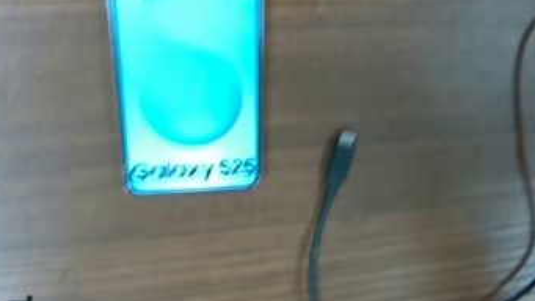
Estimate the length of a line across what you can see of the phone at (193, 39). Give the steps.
True span ≈ 7.0 cm
Opposite edges: (112, 39), (261, 39)
Span in pixels = 261 - 112 = 149 px
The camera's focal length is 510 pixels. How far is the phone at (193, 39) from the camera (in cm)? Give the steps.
Distance from the camera = focal length × true span / span in pixels = 510 × 7.0 / 149 = 24.0 cm
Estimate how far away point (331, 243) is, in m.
0.308
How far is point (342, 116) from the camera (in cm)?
28.2
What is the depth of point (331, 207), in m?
0.300
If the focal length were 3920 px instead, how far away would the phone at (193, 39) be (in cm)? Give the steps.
Distance from the camera = focal length × true span / span in pixels = 3920 × 7.0 / 149 = 184.2 cm
